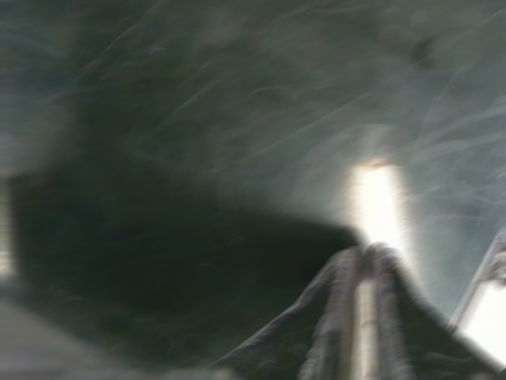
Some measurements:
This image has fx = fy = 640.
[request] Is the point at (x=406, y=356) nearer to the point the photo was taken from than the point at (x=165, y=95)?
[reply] yes
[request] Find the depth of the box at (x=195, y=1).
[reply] 14.4 cm
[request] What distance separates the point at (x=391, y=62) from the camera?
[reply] 15.7 cm
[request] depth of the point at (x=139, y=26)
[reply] 14.3 cm
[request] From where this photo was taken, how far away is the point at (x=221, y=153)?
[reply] 15.1 cm
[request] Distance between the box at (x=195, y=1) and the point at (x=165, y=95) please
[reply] 2.2 cm
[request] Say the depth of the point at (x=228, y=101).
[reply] 14.9 cm
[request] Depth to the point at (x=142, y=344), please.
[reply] 15.3 cm
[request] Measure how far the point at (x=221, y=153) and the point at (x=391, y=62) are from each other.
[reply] 4.8 cm
